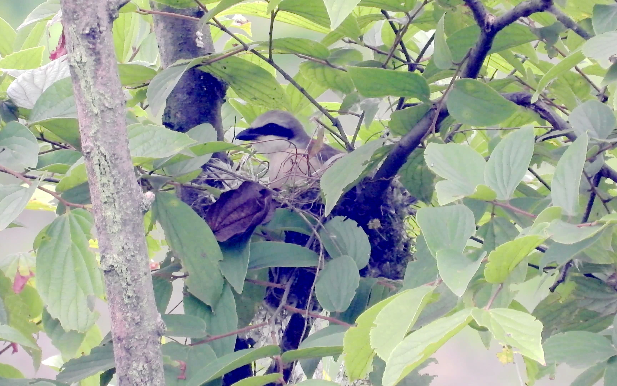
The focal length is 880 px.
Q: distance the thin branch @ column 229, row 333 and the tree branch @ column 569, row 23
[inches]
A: Just about 11.6 in.
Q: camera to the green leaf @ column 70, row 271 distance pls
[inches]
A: 21.0 in, roughly.
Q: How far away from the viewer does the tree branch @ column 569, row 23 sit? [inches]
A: About 22.1 in.
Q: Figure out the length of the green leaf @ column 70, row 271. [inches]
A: That's around 2.8 in.
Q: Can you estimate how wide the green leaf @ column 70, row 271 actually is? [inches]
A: Just about 1.5 in.
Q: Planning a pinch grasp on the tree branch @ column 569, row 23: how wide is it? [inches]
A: Approximately 0.2 in.
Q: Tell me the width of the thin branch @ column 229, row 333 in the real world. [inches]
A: Something like 0.1 in.
